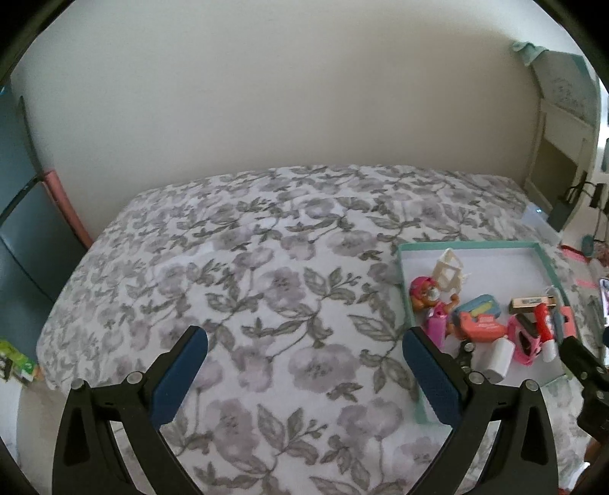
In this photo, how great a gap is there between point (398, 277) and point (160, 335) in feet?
1.168

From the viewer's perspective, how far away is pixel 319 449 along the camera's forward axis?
0.176 meters

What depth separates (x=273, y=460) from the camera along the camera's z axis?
0.171 meters

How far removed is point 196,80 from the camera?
443 millimetres

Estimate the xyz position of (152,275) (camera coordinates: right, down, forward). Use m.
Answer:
(-0.288, 0.026, 0.379)

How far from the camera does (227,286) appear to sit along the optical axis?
13.24 inches

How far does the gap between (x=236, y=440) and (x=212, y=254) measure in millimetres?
301

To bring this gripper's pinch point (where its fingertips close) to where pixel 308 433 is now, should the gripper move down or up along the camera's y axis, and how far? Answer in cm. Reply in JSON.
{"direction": "down", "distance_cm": 13.8}

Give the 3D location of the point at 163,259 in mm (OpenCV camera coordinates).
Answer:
(-281, -4, 409)

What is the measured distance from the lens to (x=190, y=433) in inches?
7.57

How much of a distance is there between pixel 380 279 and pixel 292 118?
0.452 m

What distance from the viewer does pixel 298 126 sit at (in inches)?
20.51

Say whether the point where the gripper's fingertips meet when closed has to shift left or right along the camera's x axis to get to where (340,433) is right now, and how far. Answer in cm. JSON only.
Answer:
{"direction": "right", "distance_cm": 3.7}

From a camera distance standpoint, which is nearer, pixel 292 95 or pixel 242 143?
pixel 292 95

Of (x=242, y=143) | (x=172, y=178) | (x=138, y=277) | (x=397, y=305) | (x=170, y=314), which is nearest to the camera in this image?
(x=397, y=305)

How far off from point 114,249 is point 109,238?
0.099 m

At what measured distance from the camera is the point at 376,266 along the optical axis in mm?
322

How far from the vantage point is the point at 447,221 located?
35.9 cm

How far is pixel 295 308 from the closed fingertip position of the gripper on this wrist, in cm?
16.8

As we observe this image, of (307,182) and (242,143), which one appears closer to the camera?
(307,182)

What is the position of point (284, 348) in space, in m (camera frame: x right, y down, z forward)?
(-0.023, 0.102, 0.261)

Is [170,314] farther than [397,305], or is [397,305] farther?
[170,314]

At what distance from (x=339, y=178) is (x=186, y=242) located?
358 mm

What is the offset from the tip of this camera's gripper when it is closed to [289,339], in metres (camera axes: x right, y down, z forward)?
(-0.016, 0.058, 0.137)

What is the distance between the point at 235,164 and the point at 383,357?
619mm

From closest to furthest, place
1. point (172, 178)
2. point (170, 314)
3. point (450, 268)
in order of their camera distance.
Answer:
point (450, 268), point (170, 314), point (172, 178)

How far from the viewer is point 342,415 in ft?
0.649
